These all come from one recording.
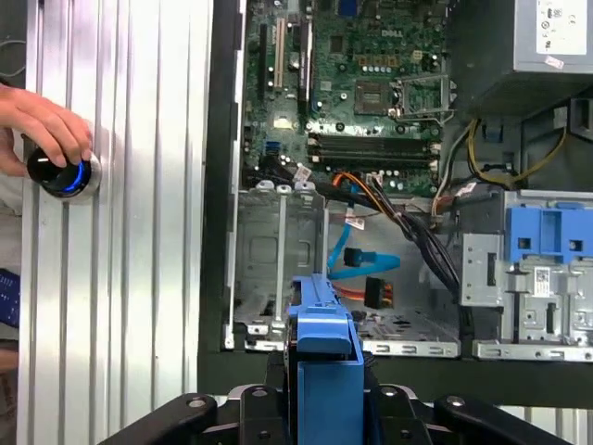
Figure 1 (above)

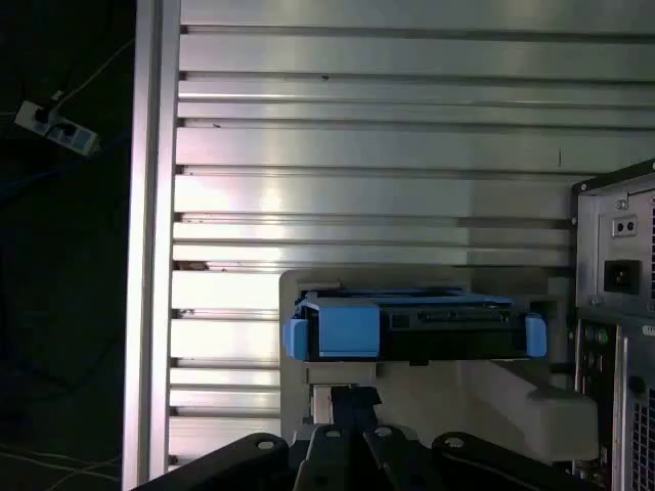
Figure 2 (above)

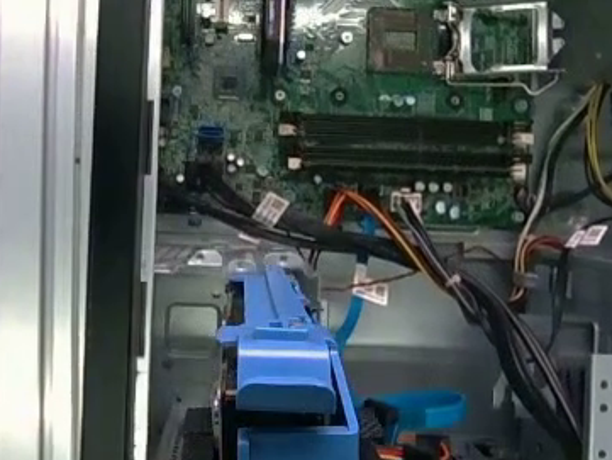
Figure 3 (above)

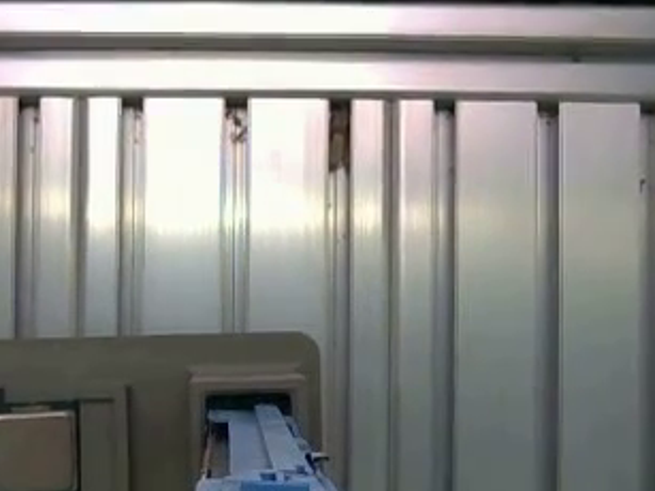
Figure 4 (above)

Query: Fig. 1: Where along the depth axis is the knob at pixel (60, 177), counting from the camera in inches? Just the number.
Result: 16.9
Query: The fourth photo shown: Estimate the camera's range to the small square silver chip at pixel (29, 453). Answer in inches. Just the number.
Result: 11.4
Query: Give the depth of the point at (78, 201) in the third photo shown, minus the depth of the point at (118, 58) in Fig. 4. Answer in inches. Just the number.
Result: 4.7
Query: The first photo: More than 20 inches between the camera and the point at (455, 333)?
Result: nope
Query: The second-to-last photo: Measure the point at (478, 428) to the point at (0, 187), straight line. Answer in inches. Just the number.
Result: 14.1
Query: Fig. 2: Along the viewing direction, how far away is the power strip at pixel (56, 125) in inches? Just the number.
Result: 45.0
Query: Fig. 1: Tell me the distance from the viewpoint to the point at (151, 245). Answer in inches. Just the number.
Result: 18.6
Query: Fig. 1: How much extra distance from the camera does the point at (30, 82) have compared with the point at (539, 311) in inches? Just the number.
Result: 6.7
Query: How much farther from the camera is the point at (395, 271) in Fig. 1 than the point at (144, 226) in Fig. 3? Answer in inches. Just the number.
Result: 7.4
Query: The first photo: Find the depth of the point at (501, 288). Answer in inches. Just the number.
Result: 12.0
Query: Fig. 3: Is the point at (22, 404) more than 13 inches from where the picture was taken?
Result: yep
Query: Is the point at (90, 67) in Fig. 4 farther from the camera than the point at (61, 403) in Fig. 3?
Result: nope
